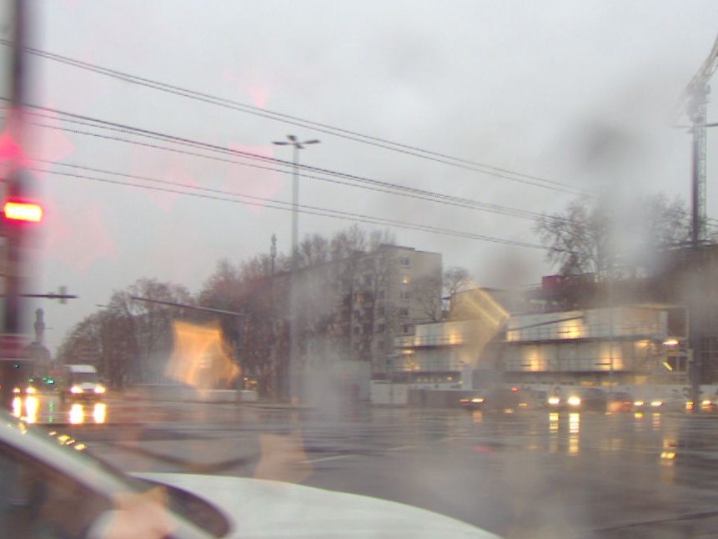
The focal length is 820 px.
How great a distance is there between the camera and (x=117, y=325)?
664 inches

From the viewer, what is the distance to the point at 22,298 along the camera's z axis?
9876 mm

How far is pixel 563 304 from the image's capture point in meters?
76.5

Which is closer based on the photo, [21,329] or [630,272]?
[21,329]

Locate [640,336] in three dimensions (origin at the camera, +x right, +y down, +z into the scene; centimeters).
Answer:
(2466, 578, 7250)

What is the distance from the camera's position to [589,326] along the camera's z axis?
73.4m

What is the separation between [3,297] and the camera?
9.72 m

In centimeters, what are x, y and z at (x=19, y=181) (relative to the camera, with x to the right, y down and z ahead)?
(-414, -101, 1006)

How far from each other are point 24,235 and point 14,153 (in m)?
1.07

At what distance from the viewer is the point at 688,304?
42.7 meters

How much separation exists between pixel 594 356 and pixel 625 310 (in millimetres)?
4666

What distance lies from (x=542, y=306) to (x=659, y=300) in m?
10.7

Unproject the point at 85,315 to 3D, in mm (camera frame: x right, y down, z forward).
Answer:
(-5644, 947, 16805)

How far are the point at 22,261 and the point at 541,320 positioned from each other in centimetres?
7168

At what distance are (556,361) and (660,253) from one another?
1531cm

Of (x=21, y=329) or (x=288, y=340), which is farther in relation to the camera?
(x=288, y=340)

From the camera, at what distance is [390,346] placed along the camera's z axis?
5685 centimetres

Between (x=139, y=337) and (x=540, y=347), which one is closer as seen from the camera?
(x=139, y=337)

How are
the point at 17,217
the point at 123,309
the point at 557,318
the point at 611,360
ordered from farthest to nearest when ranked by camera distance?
the point at 557,318
the point at 611,360
the point at 123,309
the point at 17,217

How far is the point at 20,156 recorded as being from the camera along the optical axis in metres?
10.1

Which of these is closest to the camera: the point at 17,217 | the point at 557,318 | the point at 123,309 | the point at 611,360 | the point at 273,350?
the point at 17,217

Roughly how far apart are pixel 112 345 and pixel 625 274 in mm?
70241

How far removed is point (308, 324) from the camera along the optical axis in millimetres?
43922
